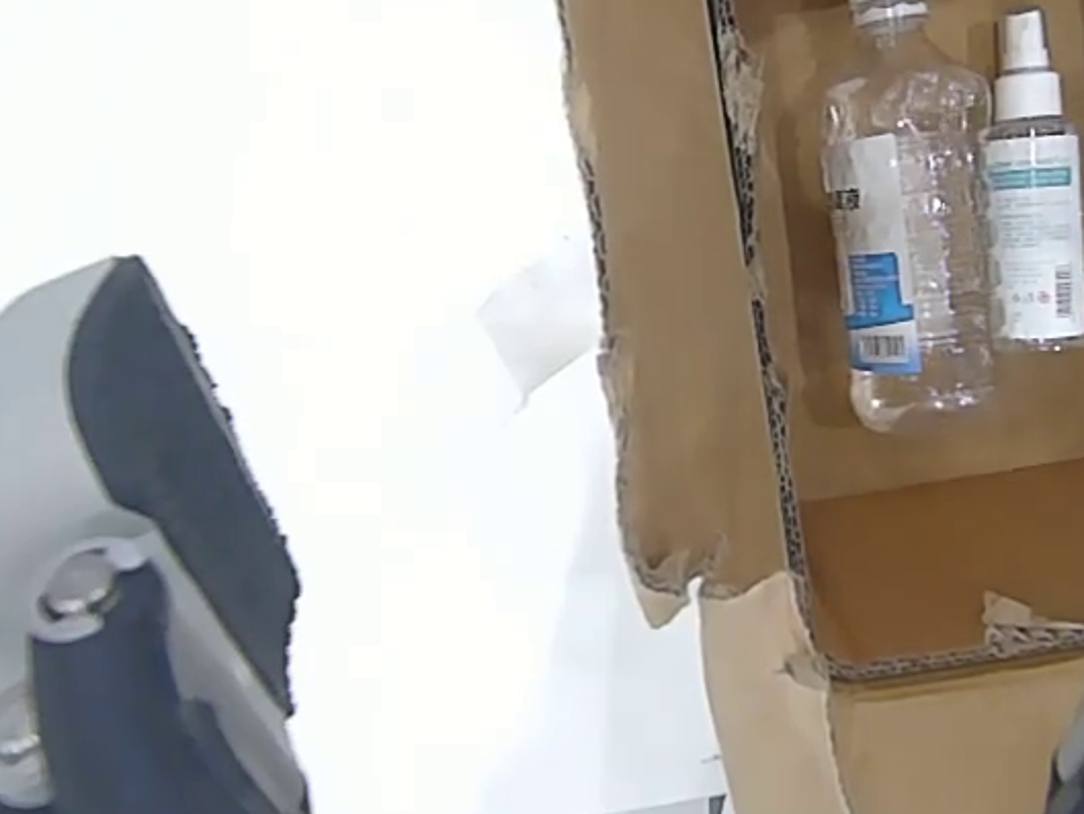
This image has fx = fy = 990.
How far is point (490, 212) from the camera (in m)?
0.429
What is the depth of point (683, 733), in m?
0.449
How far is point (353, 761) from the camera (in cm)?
44.7
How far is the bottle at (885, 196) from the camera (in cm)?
40.0
